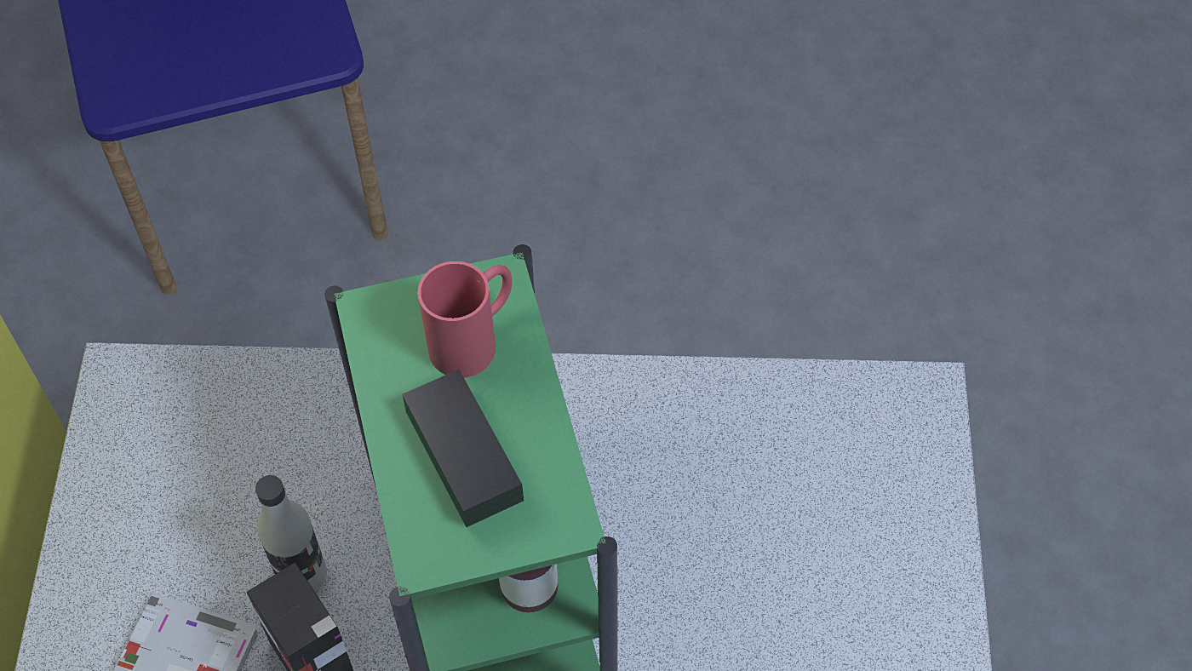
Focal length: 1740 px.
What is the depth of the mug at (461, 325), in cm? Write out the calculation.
Actual size ≈ 10.6 cm
Edge pixels: (458, 369), (467, 263)
Size in pixels = √((467 − 458)² + (369 − 263)²) = 106 px
Distance from the camera = focal length × actual size / size in pixels = 1740 × 10.6 / 106 = 174.0 cm
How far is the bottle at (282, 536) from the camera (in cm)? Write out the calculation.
Actual size ≈ 5.8 cm
Edge pixels: (262, 544), (312, 525)
Size in pixels = √((312 − 262)² + (544 − 525)²) = 53 px
Distance from the camera = focal length × actual size / size in pixels = 1740 × 5.8 / 53 = 190.4 cm
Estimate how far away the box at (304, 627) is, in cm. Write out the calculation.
Actual size ≈ 7.1 cm
Edge pixels: (272, 647), (329, 613)
Size in pixels = √((329 − 272)² + (647 − 613)²) = 66 px
Distance from the camera = focal length × actual size / size in pixels = 1740 × 7.1 / 66 = 187.2 cm
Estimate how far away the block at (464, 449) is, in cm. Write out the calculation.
Actual size ≈ 14.6 cm
Edge pixels: (429, 382), (498, 513)
Size in pixels = √((498 − 429)² + (513 − 382)²) = 148 px
Distance from the camera = focal length × actual size / size in pixels = 1740 × 14.6 / 148 = 171.6 cm
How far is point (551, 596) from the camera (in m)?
1.816
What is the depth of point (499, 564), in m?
1.624
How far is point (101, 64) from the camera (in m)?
2.710
